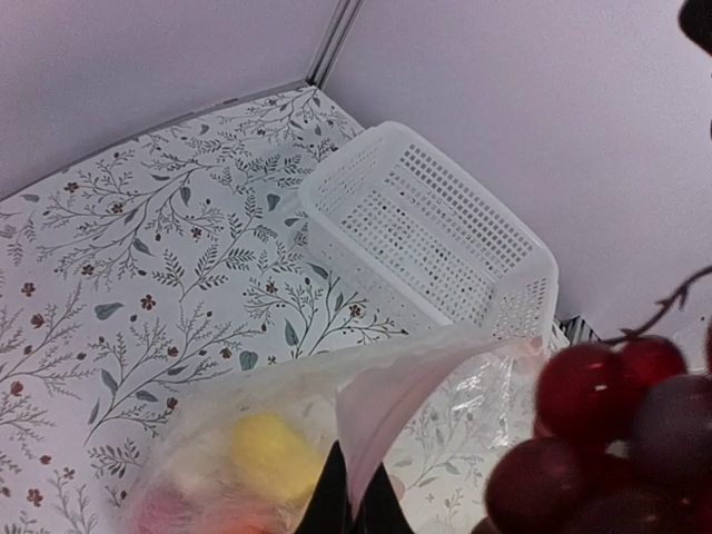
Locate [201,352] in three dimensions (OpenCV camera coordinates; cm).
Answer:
(-15.4, 9.2, 36.1)

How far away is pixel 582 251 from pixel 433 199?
0.308 m

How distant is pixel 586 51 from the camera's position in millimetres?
435

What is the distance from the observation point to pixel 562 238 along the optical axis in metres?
0.622

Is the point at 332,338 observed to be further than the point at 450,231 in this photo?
No

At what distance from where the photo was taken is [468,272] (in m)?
0.586

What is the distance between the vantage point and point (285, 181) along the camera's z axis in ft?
1.737

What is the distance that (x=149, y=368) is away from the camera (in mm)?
328

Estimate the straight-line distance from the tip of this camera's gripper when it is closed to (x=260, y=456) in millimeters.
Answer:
216

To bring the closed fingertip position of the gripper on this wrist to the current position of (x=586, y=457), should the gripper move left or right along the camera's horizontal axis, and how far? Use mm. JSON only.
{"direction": "right", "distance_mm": 51}

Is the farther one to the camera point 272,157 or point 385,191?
point 385,191

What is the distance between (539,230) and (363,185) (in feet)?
1.125

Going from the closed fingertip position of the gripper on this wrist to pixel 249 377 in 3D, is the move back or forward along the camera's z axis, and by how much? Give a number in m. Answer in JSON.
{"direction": "forward", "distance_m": 0.263}

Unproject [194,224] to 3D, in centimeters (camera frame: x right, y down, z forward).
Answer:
(-19.2, -4.6, 43.4)

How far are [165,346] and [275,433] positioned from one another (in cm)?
15.3

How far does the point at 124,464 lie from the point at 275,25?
630 mm

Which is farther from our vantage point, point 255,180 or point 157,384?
point 255,180

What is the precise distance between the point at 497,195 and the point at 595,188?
183 mm

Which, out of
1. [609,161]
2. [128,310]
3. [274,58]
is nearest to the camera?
[128,310]

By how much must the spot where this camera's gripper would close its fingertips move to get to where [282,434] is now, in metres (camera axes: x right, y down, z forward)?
(-0.057, 0.087, 0.187)

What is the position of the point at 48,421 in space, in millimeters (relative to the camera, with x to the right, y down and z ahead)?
(-284, 149, 254)

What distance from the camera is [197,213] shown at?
0.443 meters

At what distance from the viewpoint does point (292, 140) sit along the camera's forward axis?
58.4 cm

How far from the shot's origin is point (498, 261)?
57.7cm

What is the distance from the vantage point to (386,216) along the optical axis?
0.572m

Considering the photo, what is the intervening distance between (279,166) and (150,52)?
9.84 inches

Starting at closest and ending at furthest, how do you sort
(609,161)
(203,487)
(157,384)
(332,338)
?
1. (203,487)
2. (157,384)
3. (332,338)
4. (609,161)
